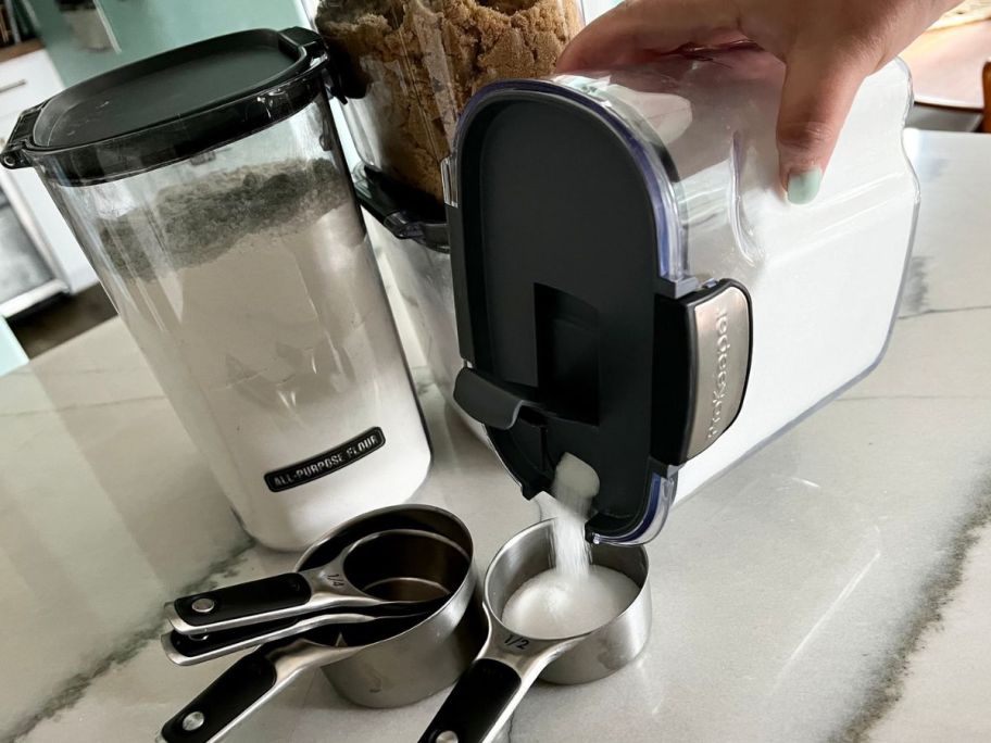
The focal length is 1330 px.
Measure longest side of the black lid at (578, 302).
19.5 cm
I want to know how far the black lid at (578, 302) is from the camera.
54.6 cm
will need to grip the black lid at (578, 302), how wide is it
11.2 cm
Looking at the clear plastic container at (767, 235), how wide is it?
11.1 cm
Tell me the distance from the viewpoint to the nested measuring cup at (337, 584).
58.8 cm
